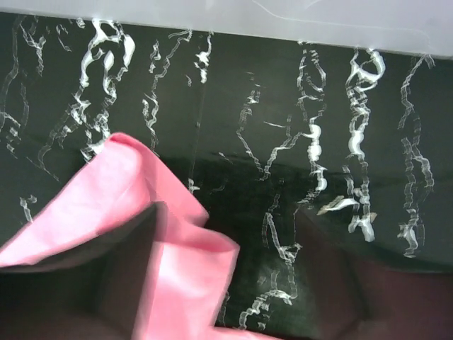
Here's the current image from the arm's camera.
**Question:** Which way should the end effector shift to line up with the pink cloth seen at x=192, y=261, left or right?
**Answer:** Easy: left.

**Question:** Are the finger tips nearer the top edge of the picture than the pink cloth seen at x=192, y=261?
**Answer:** Yes.

